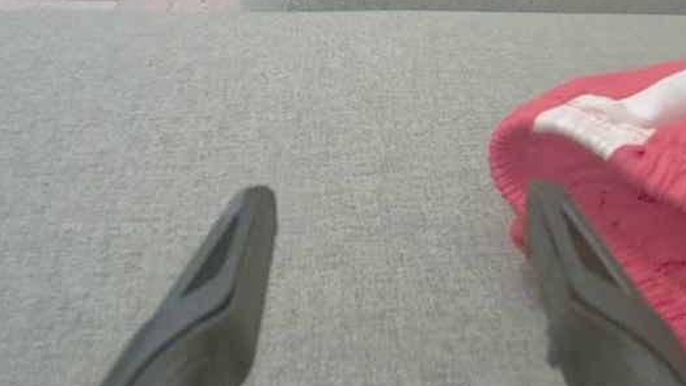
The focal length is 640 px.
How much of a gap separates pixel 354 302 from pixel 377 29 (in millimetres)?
172

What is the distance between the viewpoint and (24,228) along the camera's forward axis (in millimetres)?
187

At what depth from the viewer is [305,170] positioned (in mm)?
203

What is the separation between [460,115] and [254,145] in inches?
2.91

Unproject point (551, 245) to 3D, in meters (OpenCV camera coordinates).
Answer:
(0.030, 0.007, 0.090)

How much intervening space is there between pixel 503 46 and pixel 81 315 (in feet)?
0.67

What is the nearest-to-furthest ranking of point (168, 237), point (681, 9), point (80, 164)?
point (168, 237) → point (80, 164) → point (681, 9)

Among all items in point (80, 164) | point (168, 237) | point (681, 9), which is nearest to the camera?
point (168, 237)

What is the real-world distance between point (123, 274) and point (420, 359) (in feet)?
0.26

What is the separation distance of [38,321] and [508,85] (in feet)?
0.59

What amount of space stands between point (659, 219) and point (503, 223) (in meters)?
0.05

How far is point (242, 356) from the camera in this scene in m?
0.09

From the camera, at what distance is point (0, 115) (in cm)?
23.3

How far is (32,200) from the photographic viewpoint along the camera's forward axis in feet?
0.64

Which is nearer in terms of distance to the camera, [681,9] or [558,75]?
[558,75]

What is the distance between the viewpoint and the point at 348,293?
0.17 meters

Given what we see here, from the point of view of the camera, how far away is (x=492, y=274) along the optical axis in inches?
6.65

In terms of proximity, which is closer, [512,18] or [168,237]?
[168,237]

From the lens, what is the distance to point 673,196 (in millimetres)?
129

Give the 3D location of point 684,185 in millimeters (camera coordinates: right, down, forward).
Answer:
(72, -2, 129)

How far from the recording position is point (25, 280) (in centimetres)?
17.2

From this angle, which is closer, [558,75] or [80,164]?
[80,164]

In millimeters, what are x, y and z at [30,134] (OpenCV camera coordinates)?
(-105, -20, 223)
